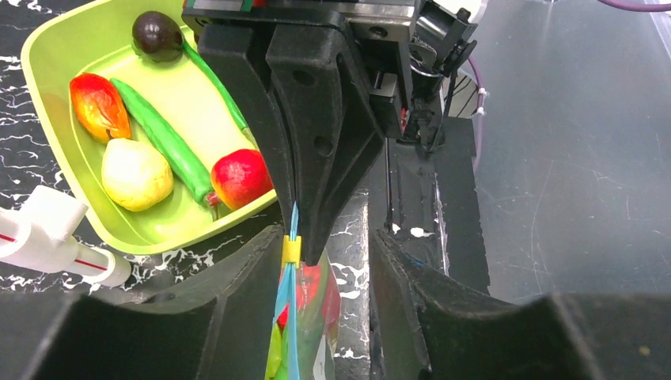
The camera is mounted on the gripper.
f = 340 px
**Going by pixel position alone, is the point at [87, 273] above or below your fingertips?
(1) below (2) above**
(1)

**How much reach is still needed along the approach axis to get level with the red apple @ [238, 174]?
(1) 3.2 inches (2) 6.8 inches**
(2)

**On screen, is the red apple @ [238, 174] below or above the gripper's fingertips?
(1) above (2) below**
(1)

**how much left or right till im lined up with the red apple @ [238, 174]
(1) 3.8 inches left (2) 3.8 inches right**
(1)

